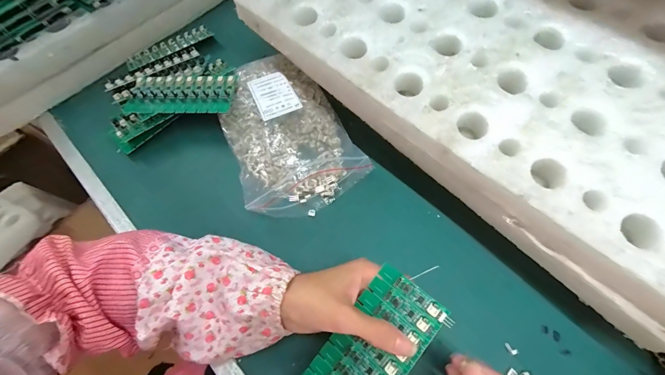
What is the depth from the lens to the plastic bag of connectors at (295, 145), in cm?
37.4
